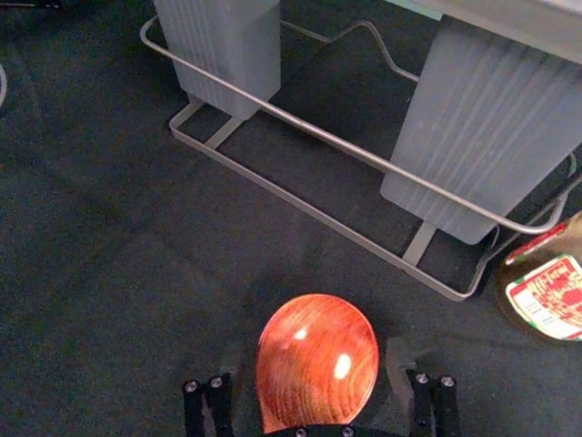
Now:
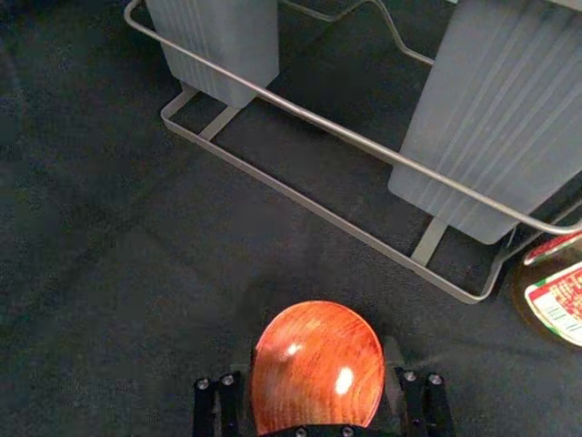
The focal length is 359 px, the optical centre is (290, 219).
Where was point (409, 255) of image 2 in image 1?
[401, 256]
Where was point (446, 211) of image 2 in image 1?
[432, 215]
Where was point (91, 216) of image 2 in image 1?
[103, 218]
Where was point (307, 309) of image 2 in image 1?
[309, 301]
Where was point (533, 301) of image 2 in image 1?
[513, 297]
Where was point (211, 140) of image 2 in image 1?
[216, 149]
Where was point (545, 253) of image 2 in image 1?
[523, 253]
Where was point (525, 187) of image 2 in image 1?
[500, 190]
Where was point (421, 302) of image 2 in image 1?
[412, 299]
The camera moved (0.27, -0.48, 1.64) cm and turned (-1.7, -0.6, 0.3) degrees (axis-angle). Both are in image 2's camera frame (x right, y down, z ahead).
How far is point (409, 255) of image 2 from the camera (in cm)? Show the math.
Match in image 1: (401, 256)
Lens distortion: small
With the camera's turn undone = (401, 256) rotated by (1.7, 0.6, -0.3) degrees = (405, 245)
Disparity in y = 245 - 255 = -10 px
Pixels from centre = 245 - 219 = 26 px
Depth = (focal length · move down - pixels from centre · move ahead) / disparity = (359 · (-0.48) - 26 · 1.64) / (-10) = (-172.32 - 42.64) / (-10) = -214.96 / (-10) = 21.5 cm
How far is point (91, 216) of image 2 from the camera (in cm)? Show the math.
Match in image 1: (103, 218)
Lens distortion: small
With the camera's turn undone = (103, 218) rotated by (1.7, 0.6, -0.3) degrees = (108, 208)
Disparity in x = 108 - 91 = 17 px
Pixels from centre = 108 - 290 = -182 px
Depth = (focal length · move right - pixels from centre · move ahead) / disparity = (359 · 0.27 - (-182) · 1.64) / 17 = (96.93 - (-298.48)) / 17 = 395.41 / 17 = 23.3 cm
